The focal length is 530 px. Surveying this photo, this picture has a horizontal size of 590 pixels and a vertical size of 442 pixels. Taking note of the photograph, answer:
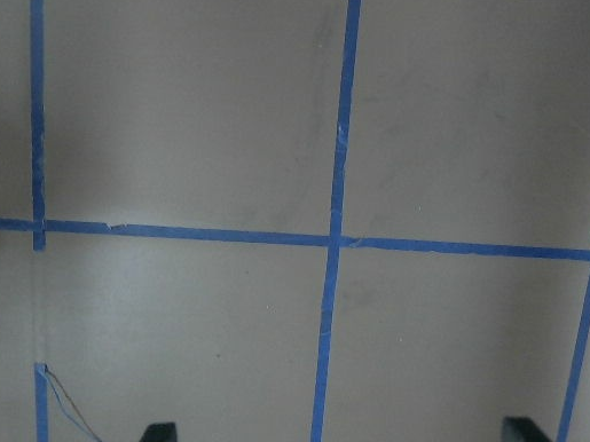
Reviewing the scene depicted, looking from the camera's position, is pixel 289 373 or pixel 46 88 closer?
pixel 46 88

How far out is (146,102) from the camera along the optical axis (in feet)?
1.405

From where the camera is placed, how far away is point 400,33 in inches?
17.00

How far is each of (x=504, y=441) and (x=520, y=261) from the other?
1.188ft

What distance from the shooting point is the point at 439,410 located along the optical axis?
0.491 metres

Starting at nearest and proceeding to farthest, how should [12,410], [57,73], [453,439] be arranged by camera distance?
[57,73] < [12,410] < [453,439]

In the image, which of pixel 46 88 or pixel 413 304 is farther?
pixel 413 304

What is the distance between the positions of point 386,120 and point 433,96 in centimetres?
4.3

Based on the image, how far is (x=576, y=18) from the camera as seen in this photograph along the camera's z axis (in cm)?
43.8

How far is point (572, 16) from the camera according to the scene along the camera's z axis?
0.438m

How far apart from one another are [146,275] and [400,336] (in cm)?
23.0

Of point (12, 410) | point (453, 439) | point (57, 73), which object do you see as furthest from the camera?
point (453, 439)

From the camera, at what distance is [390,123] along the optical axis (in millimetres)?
443

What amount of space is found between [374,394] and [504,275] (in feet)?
0.524

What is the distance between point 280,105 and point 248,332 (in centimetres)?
19.6

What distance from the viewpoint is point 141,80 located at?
0.425 m

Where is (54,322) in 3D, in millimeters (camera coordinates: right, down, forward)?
(-206, 87, 454)

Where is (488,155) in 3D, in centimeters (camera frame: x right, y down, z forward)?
(16.4, -5.6, 45.3)

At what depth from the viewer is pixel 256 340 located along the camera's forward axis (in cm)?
46.8

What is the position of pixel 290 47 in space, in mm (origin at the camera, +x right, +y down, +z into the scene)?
(-4, -138, 428)

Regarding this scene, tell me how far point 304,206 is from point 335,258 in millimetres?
53

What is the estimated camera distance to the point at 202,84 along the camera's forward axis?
0.429m

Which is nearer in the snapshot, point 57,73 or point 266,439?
point 57,73
